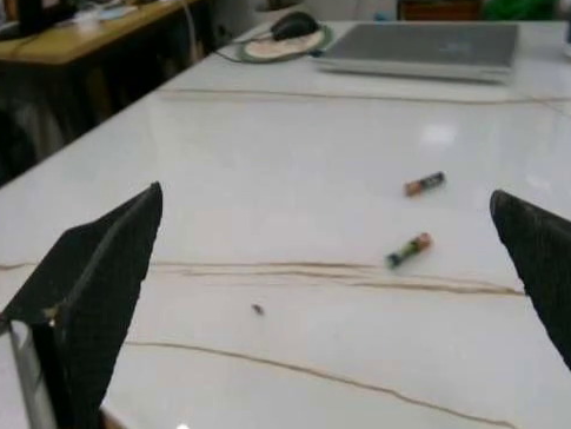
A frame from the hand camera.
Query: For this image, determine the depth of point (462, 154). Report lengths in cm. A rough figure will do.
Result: The camera sees point (462, 154) at a depth of 42cm.
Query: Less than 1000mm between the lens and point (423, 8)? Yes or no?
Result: no
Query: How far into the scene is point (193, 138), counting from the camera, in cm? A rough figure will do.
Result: The range from the camera to point (193, 138) is 57cm.
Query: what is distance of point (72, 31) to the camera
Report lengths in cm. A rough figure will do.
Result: Looking through the camera, point (72, 31) is about 151cm away.
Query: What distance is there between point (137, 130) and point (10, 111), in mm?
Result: As the crow flies, point (137, 130) to point (10, 111) is 1872mm.
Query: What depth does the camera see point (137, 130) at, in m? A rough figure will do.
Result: The estimated depth of point (137, 130) from the camera is 0.62m.
